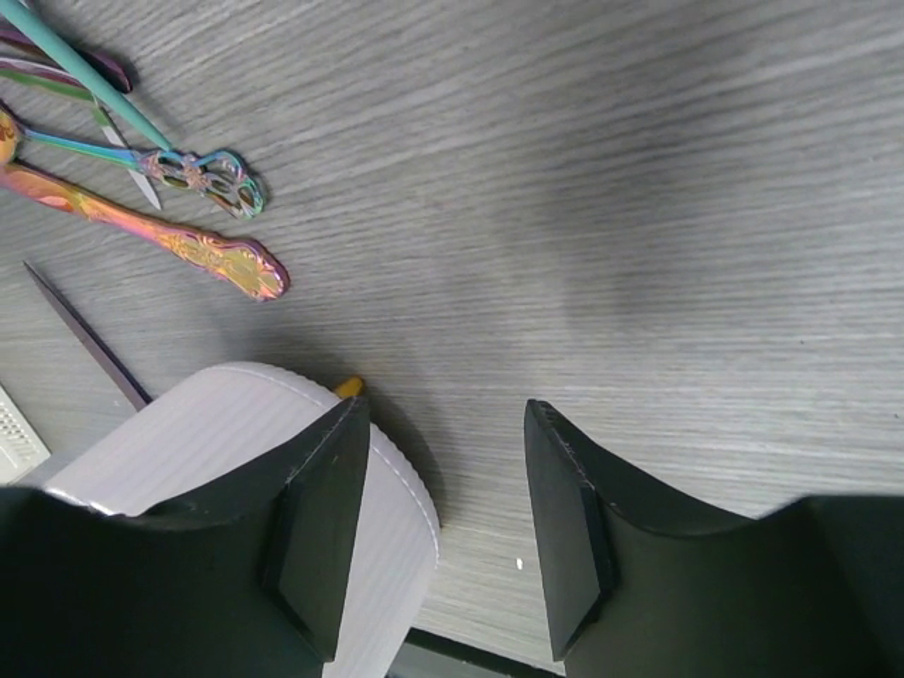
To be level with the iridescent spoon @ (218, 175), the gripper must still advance 8.8 centimeters.
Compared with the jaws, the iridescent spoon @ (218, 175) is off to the left.
